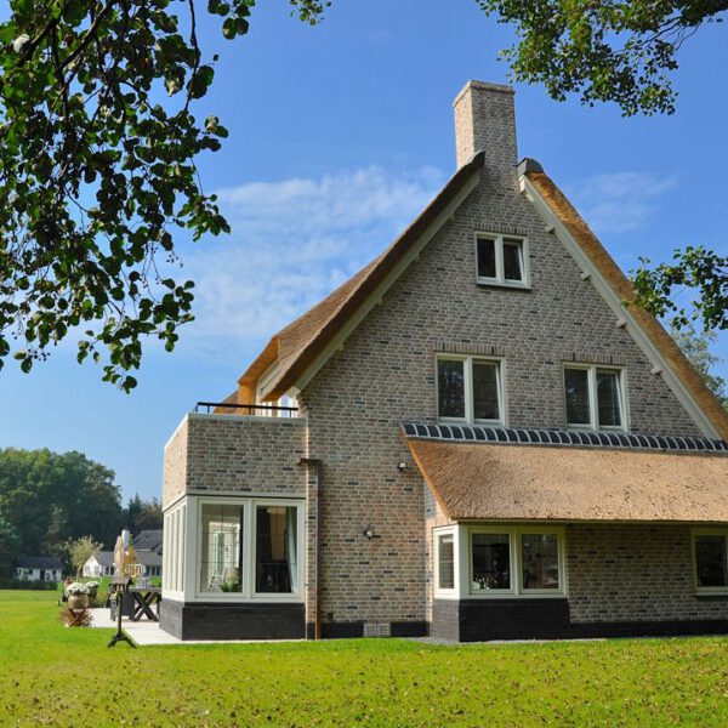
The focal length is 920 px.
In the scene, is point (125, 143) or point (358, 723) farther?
point (358, 723)

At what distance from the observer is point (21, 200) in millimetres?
6098

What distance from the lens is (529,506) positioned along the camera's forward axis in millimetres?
16281

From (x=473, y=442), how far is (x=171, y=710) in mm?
10003

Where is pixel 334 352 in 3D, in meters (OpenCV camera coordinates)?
(-0.58, -0.23, 18.06)

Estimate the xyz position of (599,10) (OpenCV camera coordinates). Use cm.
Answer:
(411, -615, 1608)

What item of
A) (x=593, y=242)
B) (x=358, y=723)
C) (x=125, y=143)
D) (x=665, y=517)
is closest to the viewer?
(x=125, y=143)

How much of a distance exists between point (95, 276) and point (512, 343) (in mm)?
14198

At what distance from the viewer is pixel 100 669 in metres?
12.4

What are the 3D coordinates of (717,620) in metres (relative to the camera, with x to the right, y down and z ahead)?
(7.19, 5.22, 18.80)

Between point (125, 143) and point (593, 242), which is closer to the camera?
point (125, 143)

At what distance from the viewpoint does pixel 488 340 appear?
19.4 m

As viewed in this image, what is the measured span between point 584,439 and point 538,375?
5.41 feet

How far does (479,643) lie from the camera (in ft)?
52.7

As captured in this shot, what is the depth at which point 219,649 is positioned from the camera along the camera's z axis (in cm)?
1477

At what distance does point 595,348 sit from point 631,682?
10223 mm

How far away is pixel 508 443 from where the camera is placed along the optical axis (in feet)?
60.8

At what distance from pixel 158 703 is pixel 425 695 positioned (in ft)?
9.41

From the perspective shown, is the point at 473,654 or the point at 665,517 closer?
the point at 473,654

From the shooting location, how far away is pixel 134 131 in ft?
20.1

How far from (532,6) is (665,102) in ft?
9.98

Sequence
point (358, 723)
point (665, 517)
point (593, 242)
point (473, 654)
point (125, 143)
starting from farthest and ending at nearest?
point (593, 242) → point (665, 517) → point (473, 654) → point (358, 723) → point (125, 143)

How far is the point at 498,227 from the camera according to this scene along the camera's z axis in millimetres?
20047
